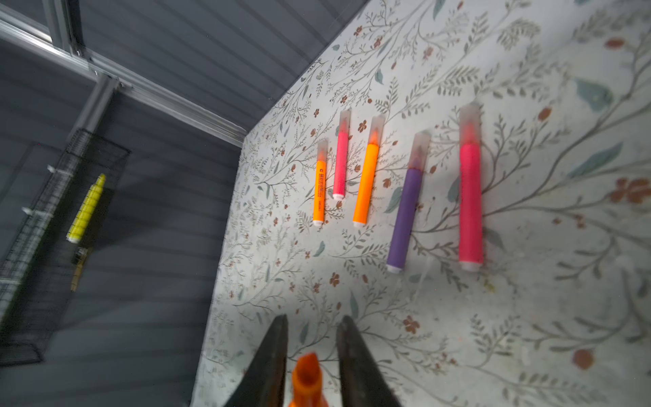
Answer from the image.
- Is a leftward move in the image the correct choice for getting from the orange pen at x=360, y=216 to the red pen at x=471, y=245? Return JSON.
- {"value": "no"}
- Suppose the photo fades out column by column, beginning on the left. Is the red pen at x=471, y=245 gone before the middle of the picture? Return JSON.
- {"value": "no"}
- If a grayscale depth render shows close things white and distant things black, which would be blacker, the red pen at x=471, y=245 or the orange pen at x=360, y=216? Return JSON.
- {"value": "the orange pen"}
